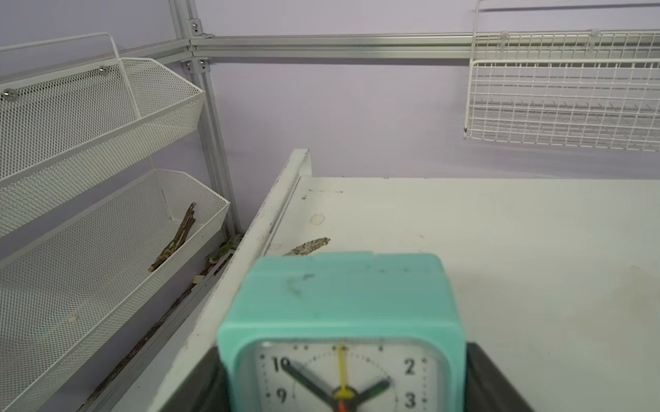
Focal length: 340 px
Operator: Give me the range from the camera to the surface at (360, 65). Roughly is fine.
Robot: 54 centimetres
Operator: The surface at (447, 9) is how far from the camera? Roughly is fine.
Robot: 45 centimetres
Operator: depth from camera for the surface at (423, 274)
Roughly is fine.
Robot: 9 centimetres
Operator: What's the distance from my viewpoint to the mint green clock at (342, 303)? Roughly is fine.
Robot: 8 centimetres
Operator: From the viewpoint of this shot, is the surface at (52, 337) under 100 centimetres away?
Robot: yes
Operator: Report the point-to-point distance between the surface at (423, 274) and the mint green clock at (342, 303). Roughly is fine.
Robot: 2 centimetres
